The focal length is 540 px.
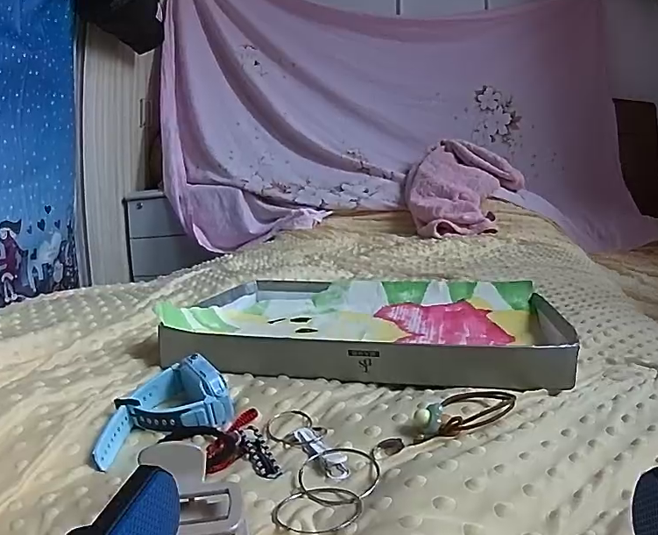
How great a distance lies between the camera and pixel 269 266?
3.089 ft

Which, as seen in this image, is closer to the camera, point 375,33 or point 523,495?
point 523,495

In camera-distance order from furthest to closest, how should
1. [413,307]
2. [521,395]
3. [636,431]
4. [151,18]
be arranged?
[151,18], [413,307], [521,395], [636,431]

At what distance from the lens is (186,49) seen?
1.849 meters

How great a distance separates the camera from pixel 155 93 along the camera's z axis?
5.977 ft

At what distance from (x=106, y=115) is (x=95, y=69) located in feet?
0.521

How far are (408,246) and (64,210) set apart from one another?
901 mm

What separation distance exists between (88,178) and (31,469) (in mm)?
1432

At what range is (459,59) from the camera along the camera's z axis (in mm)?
1873

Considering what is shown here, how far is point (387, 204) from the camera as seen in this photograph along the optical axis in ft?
5.285

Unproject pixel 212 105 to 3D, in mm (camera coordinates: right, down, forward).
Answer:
(-419, -571, 1818)

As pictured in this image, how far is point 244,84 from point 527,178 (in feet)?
3.510

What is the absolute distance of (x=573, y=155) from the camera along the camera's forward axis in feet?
5.865

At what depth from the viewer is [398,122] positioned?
1.874m

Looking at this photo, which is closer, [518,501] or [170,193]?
[518,501]

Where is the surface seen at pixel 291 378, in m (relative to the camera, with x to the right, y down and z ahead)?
(-0.030, 0.086, 0.417)

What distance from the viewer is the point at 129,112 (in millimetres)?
1734

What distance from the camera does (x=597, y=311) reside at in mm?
578

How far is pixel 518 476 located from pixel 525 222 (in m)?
1.236

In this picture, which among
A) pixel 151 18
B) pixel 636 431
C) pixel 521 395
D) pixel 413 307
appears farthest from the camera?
pixel 151 18

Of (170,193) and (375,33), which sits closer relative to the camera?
(170,193)

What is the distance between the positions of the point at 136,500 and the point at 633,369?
0.442 meters

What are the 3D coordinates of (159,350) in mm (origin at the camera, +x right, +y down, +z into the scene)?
(-160, 75, 486)
